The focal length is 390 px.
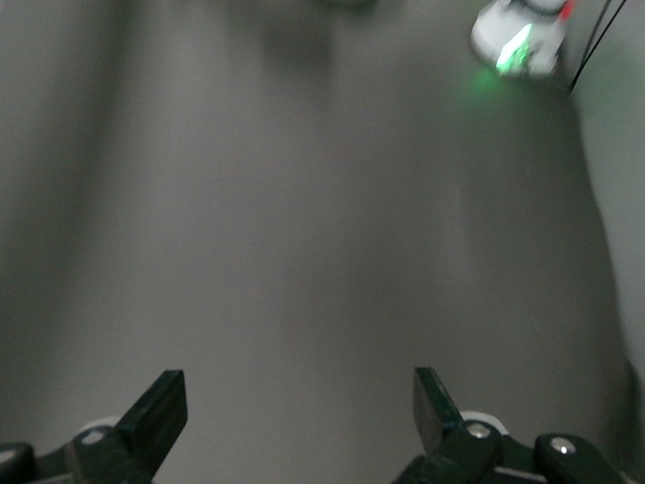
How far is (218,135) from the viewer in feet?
2.182

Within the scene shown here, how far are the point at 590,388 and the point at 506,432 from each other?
201mm

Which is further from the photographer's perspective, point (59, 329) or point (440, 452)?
point (59, 329)

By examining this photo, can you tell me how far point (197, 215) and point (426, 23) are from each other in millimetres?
663

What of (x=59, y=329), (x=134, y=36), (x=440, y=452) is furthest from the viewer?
(x=134, y=36)

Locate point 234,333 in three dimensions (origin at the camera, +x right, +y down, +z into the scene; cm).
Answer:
(-13.8, 13.1, 58.8)

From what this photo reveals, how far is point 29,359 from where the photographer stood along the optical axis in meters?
0.514

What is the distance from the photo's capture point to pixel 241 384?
1.876ft

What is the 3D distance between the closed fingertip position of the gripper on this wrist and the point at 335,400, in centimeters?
47.0

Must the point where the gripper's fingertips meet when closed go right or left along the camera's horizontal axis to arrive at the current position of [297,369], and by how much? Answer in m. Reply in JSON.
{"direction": "left", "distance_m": 0.033}

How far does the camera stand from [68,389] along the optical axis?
516mm

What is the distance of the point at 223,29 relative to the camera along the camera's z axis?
72.4cm

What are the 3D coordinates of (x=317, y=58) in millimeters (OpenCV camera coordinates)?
(-15, -366, 761)

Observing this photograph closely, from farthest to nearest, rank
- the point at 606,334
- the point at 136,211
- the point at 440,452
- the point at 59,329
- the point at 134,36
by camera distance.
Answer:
1. the point at 606,334
2. the point at 134,36
3. the point at 136,211
4. the point at 59,329
5. the point at 440,452

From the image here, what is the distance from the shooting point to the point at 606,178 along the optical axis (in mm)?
795

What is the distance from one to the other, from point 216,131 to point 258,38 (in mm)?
220

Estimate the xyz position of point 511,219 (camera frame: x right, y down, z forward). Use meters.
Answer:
(0.371, -0.054, 0.777)

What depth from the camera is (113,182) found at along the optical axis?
60.1 centimetres

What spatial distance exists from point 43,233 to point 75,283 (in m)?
0.088

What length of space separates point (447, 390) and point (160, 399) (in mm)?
609

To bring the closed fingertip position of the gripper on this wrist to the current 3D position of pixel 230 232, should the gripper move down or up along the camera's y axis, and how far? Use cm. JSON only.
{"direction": "up", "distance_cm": 8.4}

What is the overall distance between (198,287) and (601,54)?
917 mm

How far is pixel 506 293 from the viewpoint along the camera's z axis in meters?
0.727

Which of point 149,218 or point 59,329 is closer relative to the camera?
point 59,329

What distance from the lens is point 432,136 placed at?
2.563 feet

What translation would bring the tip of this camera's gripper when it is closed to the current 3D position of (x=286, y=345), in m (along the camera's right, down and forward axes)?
(-0.050, 0.091, 0.439)

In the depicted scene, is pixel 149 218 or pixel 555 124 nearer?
pixel 149 218
